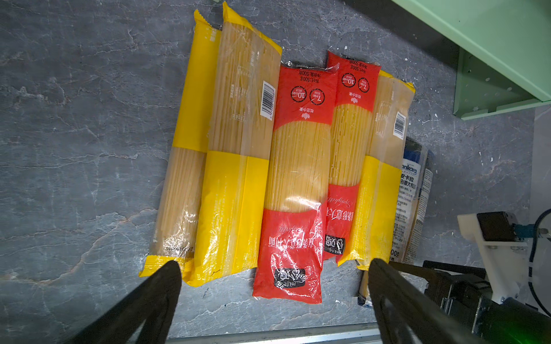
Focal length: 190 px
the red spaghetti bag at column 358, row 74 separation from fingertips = 284 millimetres
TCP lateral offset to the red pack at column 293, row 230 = 23 millimetres to the right
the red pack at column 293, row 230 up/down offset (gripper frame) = 84 millimetres down
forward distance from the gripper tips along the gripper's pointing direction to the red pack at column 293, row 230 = 114 millimetres
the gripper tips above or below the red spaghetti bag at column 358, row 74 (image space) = below
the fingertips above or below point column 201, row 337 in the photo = above
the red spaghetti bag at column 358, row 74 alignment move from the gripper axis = 123 millimetres to the right / 72 millimetres up
